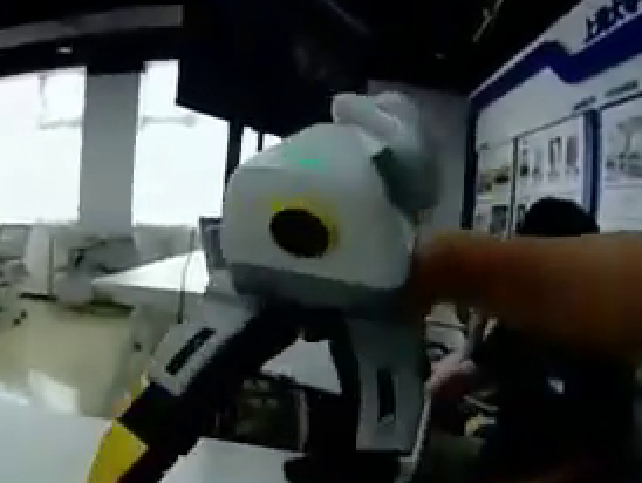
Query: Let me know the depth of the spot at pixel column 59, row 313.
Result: From the lens, the spot at pixel column 59, row 313 is about 4353 mm away.
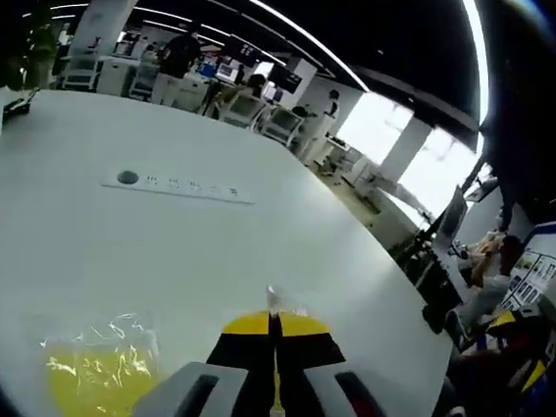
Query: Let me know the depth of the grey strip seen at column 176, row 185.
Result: From the lens, the grey strip seen at column 176, row 185 is about 340 mm away.
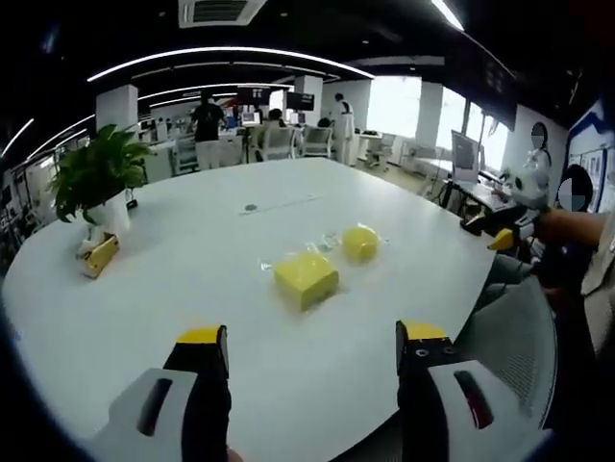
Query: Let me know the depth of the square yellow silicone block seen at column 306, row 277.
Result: From the lens, the square yellow silicone block seen at column 306, row 277 is about 315 mm away.
